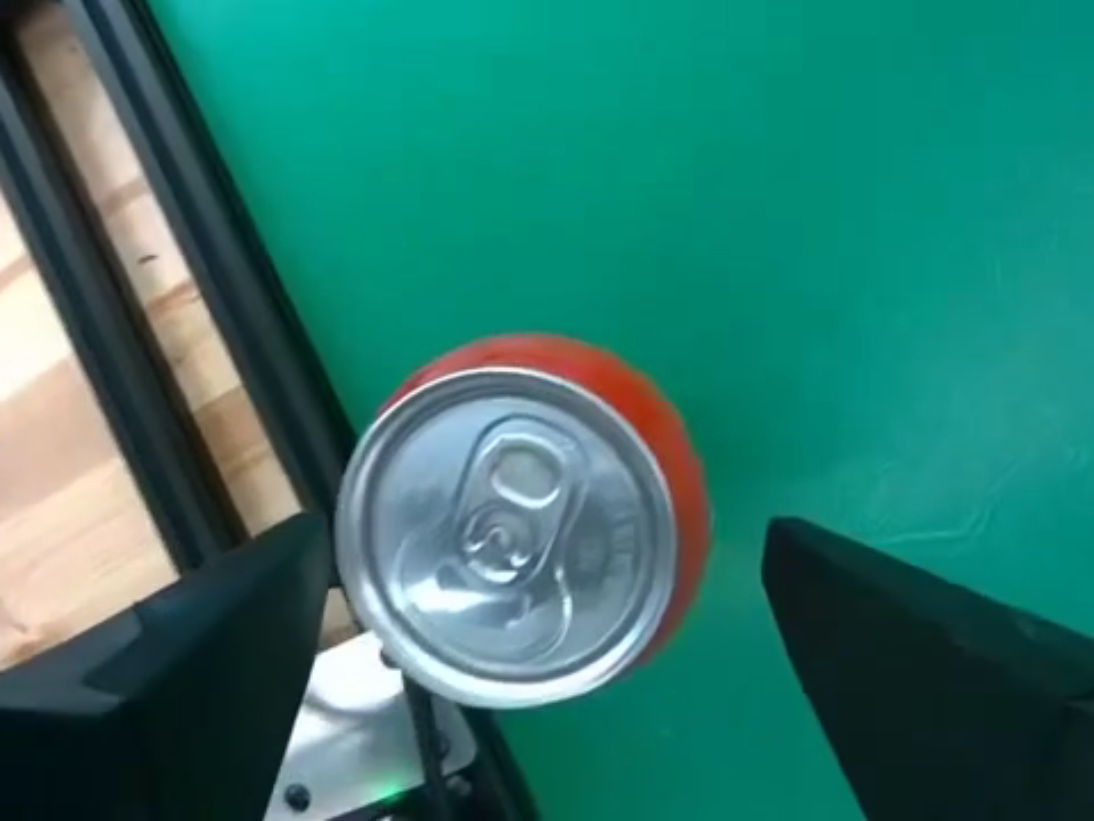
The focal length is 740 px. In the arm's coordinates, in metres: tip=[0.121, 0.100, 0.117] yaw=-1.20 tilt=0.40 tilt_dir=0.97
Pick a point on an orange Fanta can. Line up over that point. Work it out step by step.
Orange Fanta can: pixel (527, 548)
Spot straight below the gripper: (551, 540)
Offset right in the image: about -0.004 m
Offset up in the image: about -0.001 m
Image right, in the arm's axes = (cos(yaw), sin(yaw)) = (cos(-1.20), sin(-1.20)) = (0.362, -0.932)
Image up, in the arm's axes = (-sin(yaw), cos(yaw)) = (0.932, 0.362)
Move = offset right * image right + offset up * image up = -0.004 * (0.362, -0.932) + (-0.001) * (0.932, 0.362) = (-0.002, 0.003) m
Target = tip + move = (0.121, 0.100) + (-0.002, 0.003) = (0.119, 0.103) m
Distance to move = sqrt((-0.002)^2 + 0.003^2) = 0.004 m
Lined up before the move (within 0.02 m)? 0.004 < 0.02, so yes
